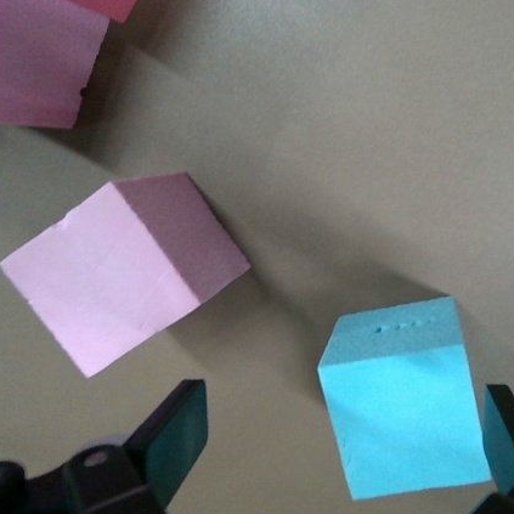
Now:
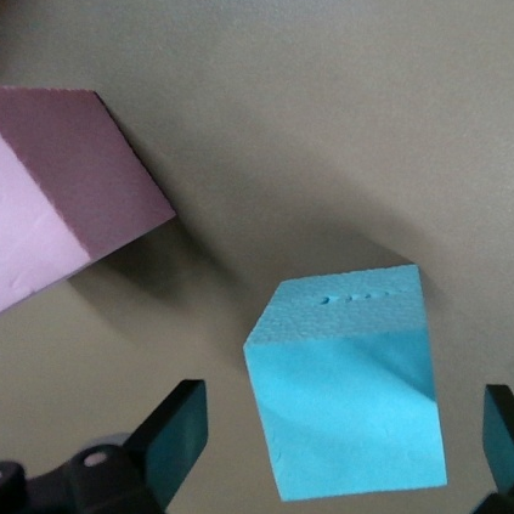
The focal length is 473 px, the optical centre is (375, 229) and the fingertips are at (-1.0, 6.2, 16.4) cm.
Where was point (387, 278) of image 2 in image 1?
[428, 309]
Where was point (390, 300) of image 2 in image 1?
[432, 326]
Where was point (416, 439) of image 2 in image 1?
[461, 440]
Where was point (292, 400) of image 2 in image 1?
[357, 411]
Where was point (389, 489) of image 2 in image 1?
[442, 485]
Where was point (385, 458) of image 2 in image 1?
[437, 457]
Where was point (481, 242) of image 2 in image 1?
[505, 274]
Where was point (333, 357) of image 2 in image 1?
[389, 374]
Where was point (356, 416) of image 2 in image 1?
[410, 422]
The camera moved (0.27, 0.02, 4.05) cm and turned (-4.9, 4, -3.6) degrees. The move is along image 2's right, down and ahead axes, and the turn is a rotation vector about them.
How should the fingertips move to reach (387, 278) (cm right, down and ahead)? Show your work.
Match in image 1: (428, 309)
Lens distortion: small
With the camera's turn undone = (428, 309) rotated by (4.9, -4, 3.6) degrees = (391, 270)
Shift in y = 270 - 278 = -8 px, too small to triangulate
Estimated depth: about 18.9 cm
Right of the camera = (x - centre x) * depth / focal length = (387 - 375) * 18.9 / 473 = 0.5 cm
Down from the camera = (y - centre y) * depth / focal length = (278 - 229) * 18.9 / 473 = 2.0 cm
From the fingertips = (right, down, depth) - fingertips = (0.5, 2.0, 18.9) - (-1.0, 6.2, 16.4) = (1.5, -4.2, 2.5) cm
If I closed now, would that point be between the fingertips? no
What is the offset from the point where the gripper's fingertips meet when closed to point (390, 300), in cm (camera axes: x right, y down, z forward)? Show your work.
Match in image 1: (432, 326)
Lens distortion: small
With the camera's turn undone = (432, 326) rotated by (4.9, -4, 3.6) degrees = (393, 286)
Shift in y = 286 - 300 = -14 px
Pixels from centre = 286 - 229 = 57 px
Depth = (focal length * move down - pixels from centre * move ahead) / shift = (473 * 0.02 - 57 * 4.05) / (-14) = (9.46 - 230.85) / (-14) = -221.39 / (-14) = 15.8 cm
Right of the camera = (x - centre x) * depth / focal length = (390 - 375) * 15.8 / 473 = 0.5 cm
Down from the camera = (y - centre y) * depth / focal length = (300 - 229) * 15.8 / 473 = 2.4 cm
From the fingertips = (right, down, depth) - fingertips = (0.5, 2.4, 15.8) - (-1.0, 6.2, 16.4) = (1.5, -3.8, -0.6) cm
If I closed now, would that point be between the fingertips? no
